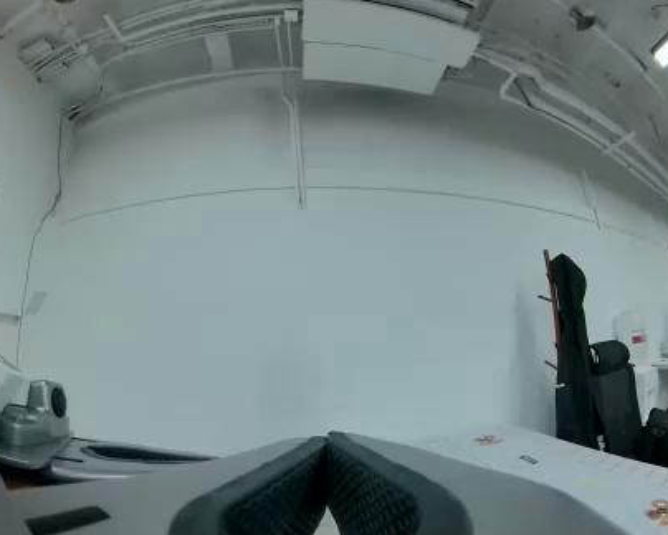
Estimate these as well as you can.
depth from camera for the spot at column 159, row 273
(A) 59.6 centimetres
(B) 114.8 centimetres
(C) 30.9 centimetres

B

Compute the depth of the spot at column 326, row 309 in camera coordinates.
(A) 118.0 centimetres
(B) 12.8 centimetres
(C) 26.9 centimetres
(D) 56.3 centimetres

A

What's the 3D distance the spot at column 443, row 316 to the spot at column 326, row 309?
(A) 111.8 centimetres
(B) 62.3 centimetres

B

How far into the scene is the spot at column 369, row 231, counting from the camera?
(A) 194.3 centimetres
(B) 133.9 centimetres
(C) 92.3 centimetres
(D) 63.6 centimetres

B

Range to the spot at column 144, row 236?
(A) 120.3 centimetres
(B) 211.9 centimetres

A

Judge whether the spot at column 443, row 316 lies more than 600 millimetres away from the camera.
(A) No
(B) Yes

B

